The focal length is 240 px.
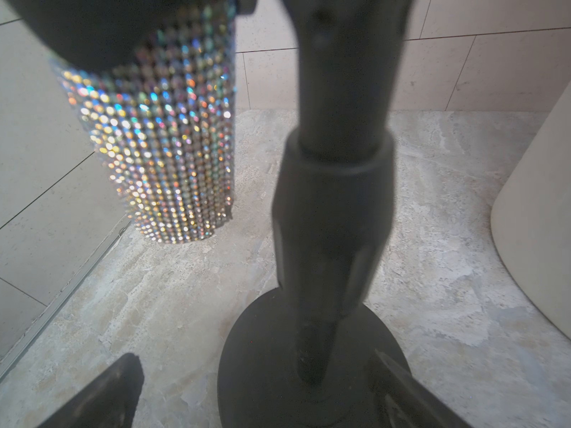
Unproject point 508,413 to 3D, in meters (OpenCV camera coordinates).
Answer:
(0.116, 0.098, 0.137)

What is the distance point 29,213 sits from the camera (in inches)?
7.27

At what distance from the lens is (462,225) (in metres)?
0.222

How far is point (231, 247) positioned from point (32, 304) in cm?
20.1

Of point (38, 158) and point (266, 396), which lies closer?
point (266, 396)

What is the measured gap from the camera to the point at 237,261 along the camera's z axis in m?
0.207

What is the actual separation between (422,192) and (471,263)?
0.251 feet

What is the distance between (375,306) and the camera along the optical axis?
0.581 feet

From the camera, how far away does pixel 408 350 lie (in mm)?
158

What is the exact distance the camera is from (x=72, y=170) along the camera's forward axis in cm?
21.3

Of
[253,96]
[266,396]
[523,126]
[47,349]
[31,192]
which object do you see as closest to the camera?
[266,396]

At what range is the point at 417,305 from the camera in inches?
6.98

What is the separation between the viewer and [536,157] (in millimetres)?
180

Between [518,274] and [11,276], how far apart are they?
397 millimetres

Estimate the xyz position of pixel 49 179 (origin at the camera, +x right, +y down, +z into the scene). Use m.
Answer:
(-0.219, -0.030, 0.196)

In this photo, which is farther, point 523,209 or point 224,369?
point 523,209

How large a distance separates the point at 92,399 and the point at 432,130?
0.379 metres
